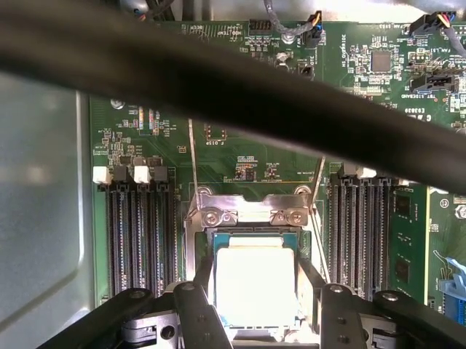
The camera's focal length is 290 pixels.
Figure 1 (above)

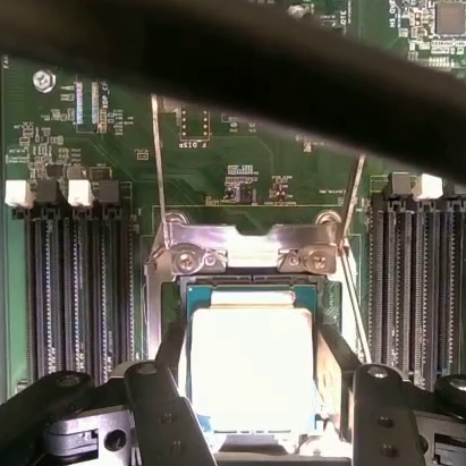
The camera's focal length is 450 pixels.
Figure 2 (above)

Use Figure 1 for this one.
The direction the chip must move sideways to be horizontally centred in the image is left.
